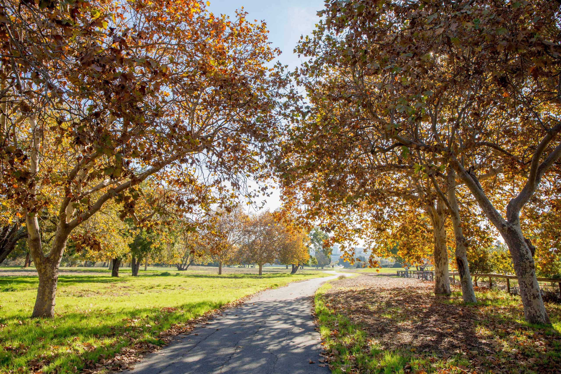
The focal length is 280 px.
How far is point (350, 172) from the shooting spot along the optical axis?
28.9 feet

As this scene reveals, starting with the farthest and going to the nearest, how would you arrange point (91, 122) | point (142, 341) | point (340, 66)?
point (340, 66)
point (142, 341)
point (91, 122)

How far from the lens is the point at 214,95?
25.7 ft

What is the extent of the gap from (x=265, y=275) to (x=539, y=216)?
36.8 m

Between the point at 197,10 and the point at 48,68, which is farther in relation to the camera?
the point at 197,10

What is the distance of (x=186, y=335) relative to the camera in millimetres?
7547

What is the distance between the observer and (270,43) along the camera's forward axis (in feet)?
35.0

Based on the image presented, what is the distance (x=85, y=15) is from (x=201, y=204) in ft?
18.9

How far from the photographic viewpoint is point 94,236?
681 centimetres

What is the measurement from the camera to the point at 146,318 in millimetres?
9117

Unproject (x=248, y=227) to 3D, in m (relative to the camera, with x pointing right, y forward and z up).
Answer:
(-4.86, 42.38, -6.22)

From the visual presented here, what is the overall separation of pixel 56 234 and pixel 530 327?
48.3ft

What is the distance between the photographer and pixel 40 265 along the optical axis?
30.2 feet

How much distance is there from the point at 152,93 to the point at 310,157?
5.10 m

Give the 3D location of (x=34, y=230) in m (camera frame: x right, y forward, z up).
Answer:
(-8.10, 9.17, -1.44)

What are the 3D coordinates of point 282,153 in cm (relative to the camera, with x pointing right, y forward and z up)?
(7, 895, 108)

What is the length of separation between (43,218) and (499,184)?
26983mm

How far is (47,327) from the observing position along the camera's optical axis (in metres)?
7.69

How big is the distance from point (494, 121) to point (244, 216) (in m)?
10.9

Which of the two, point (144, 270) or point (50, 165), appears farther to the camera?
point (144, 270)

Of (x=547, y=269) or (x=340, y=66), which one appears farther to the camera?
(x=547, y=269)

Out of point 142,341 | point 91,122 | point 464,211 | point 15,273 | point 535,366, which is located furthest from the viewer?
point 15,273

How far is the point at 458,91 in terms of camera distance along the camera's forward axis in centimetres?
727
